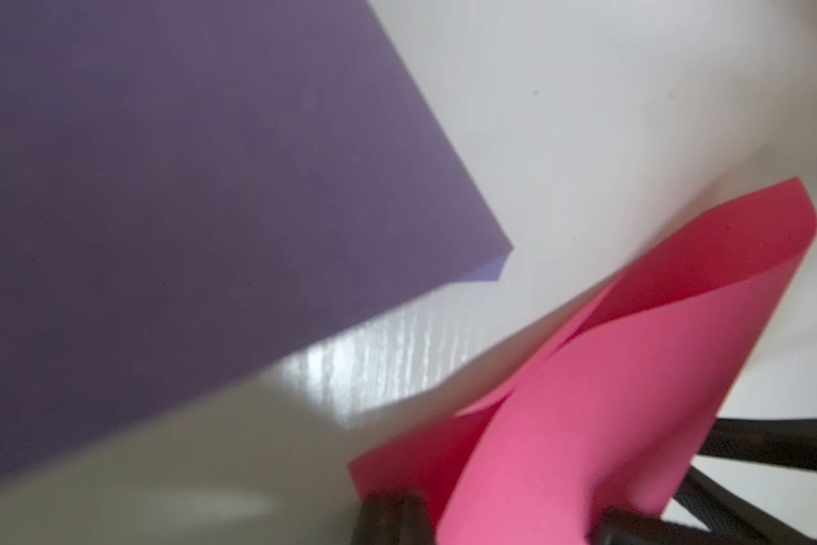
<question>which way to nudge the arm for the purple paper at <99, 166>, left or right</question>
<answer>To reach the purple paper at <99, 166>, the hand has to go left.</answer>
